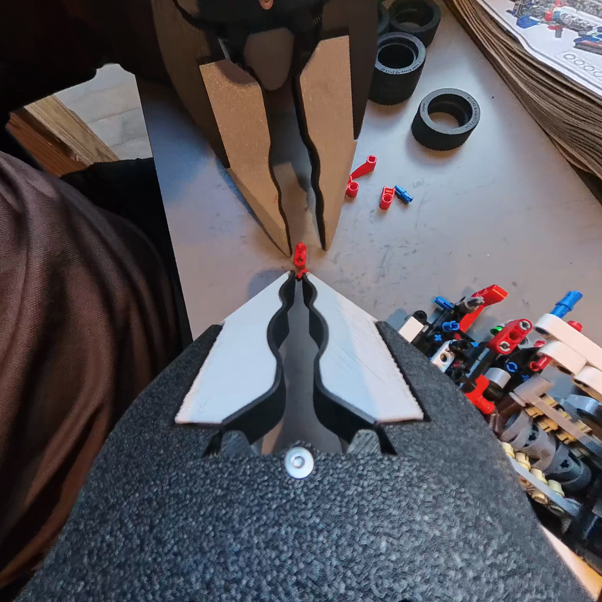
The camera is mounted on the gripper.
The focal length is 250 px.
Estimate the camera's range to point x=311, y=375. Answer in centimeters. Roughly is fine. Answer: Estimated at 16 cm.
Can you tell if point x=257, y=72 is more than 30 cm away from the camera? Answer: No.
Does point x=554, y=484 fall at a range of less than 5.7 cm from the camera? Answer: No.
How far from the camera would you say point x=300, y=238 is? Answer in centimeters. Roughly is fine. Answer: Roughly 18 cm from the viewpoint.
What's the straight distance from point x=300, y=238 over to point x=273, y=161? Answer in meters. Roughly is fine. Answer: Close to 0.07 m.
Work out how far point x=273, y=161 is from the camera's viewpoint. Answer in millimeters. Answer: Somewhere near 196 mm.
